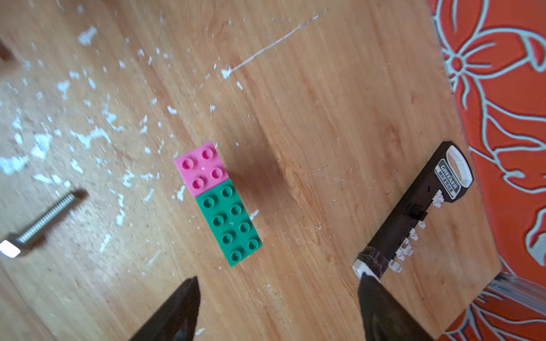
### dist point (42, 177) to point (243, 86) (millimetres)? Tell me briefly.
Just about 224mm.

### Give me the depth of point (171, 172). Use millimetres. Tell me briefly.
263mm from the camera.

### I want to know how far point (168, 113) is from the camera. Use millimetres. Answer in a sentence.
The camera is 258mm from point (168, 113).

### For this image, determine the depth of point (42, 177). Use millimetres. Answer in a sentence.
The depth is 229mm.

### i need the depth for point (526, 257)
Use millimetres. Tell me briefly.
Depth: 443mm.

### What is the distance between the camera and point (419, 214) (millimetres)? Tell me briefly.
About 350mm.

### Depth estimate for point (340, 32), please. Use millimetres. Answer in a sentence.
That's 317mm.

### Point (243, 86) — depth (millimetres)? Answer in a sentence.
It's 281mm away.

